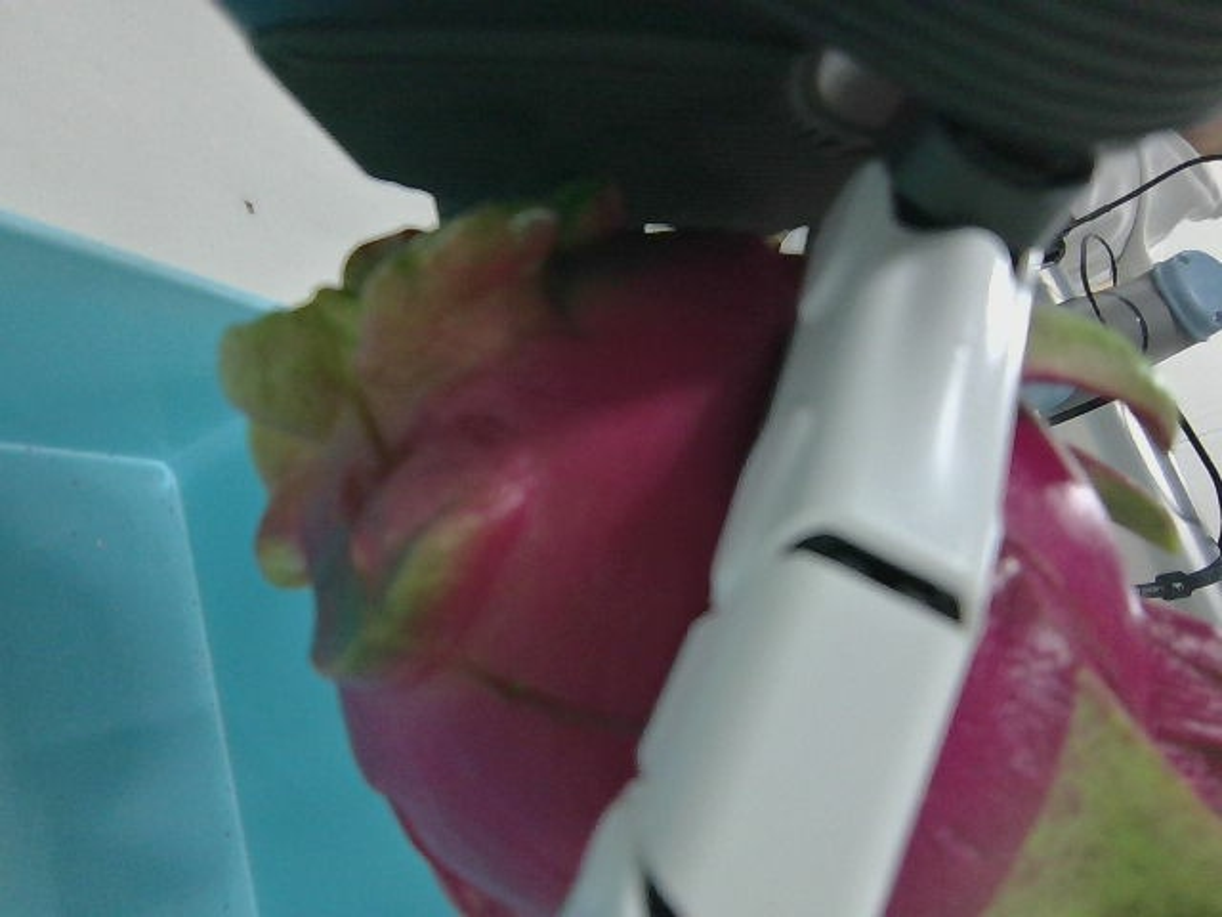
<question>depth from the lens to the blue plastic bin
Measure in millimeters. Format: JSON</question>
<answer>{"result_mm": 291}</answer>
